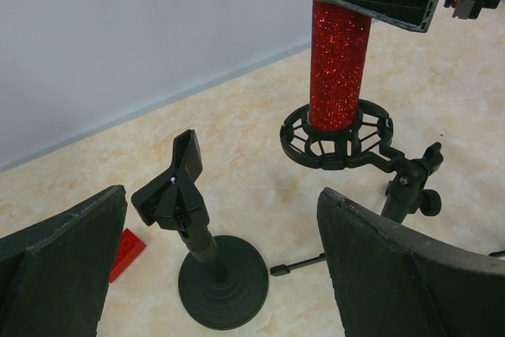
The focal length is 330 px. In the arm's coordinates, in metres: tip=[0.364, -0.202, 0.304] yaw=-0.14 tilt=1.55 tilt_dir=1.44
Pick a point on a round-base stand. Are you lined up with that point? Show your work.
Round-base stand: pixel (223, 304)
Where the gripper would land if lowered vertically: (262, 329)
Error right in the image ~ -0.042 m
Error up in the image ~ 0.023 m
Image right, in the arm's axes = (cos(yaw), sin(yaw)) = (cos(-0.14), sin(-0.14)) = (0.990, -0.140)
Image up, in the arm's axes = (-sin(yaw), cos(yaw)) = (0.140, 0.990)
Move = error right * image right + error up * image up = -0.042 * (0.990, -0.140) + 0.023 * (0.140, 0.990) = (-0.038, 0.029) m
New position = tip + move = (0.364, -0.202) + (-0.038, 0.029) = (0.326, -0.173) m
Length of the move = sqrt((-0.038)**2 + 0.029**2) = 0.048 m
Lined up (within 0.02 m)? 0.048 >= 0.02, so no
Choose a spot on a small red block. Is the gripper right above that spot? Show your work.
Small red block: pixel (130, 247)
Where the gripper would land if lowered vertically: (262, 329)
Error right in the image ~ -0.163 m
Error up in the image ~ 0.097 m
Image right, in the arm's axes = (cos(yaw), sin(yaw)) = (cos(-0.14), sin(-0.14)) = (0.990, -0.140)
Image up, in the arm's axes = (-sin(yaw), cos(yaw)) = (0.140, 0.990)
Move = error right * image right + error up * image up = -0.163 * (0.990, -0.140) + 0.097 * (0.140, 0.990) = (-0.148, 0.119) m
New position = tip + move = (0.364, -0.202) + (-0.148, 0.119) = (0.216, -0.083) m
Length of the move = sqrt((-0.148)**2 + 0.119**2) = 0.190 m
Lined up (within 0.02 m)? 0.190 >= 0.02, so no
